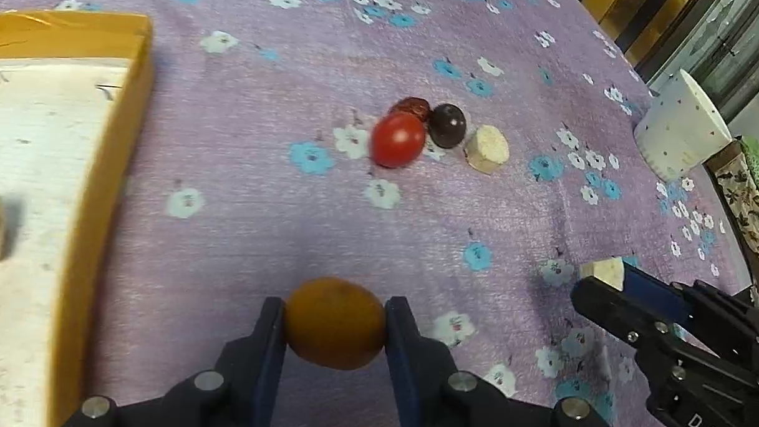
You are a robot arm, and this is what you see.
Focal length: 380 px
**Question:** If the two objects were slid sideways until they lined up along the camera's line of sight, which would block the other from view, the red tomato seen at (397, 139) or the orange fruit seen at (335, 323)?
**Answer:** The orange fruit.

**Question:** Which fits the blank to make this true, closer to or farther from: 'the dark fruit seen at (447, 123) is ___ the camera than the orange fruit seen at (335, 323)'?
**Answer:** Farther from.

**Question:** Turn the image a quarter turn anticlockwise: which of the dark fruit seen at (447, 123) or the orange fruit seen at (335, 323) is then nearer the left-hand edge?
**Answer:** The dark fruit.

